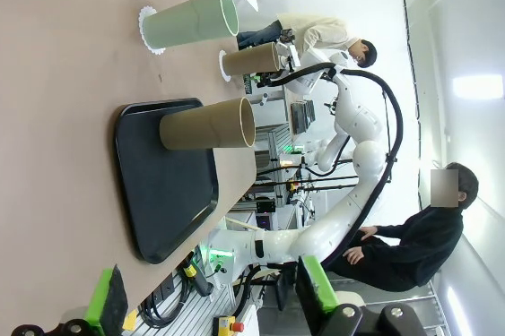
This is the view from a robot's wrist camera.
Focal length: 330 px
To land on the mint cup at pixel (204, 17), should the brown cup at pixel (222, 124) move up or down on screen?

up

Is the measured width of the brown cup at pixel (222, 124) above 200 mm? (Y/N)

N

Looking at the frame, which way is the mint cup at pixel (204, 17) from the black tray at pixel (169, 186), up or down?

up

